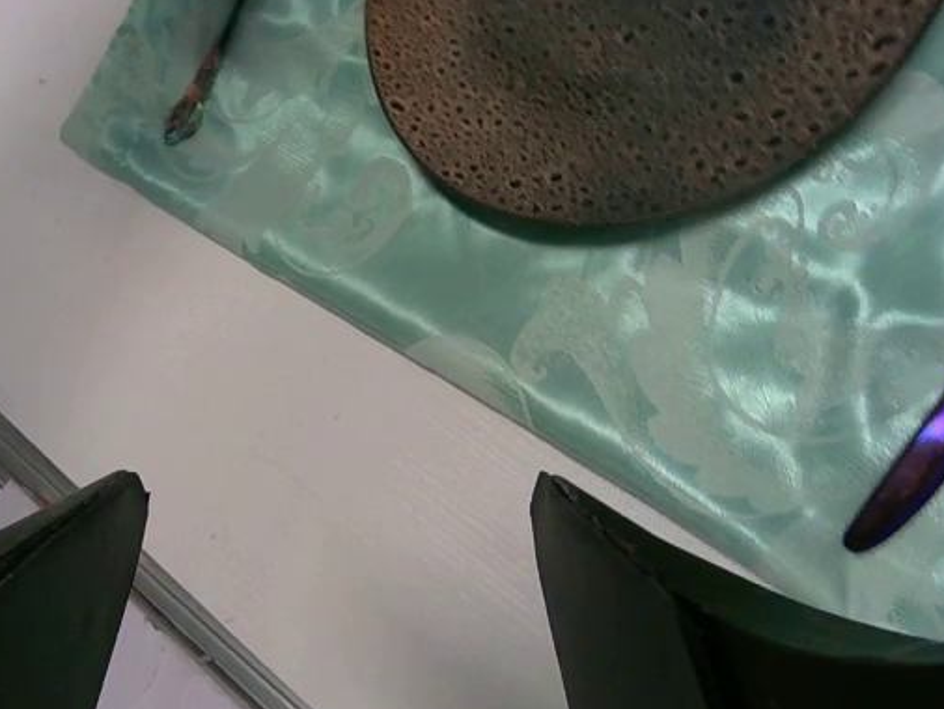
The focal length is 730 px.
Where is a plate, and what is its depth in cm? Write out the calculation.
Pixel: (648, 62)
Edges: (375, 89), (881, 89)
Size in the image = 881 − 375 = 506 px
True size ≈ 21.1 cm
Depth = focal length × true size / size in the image = 730 × 21.1 / 506 = 30.4 cm
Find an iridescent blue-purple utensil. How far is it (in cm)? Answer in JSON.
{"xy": [909, 459], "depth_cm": 26.8}
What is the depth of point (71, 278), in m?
0.476
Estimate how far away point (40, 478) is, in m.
0.477
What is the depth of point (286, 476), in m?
0.391
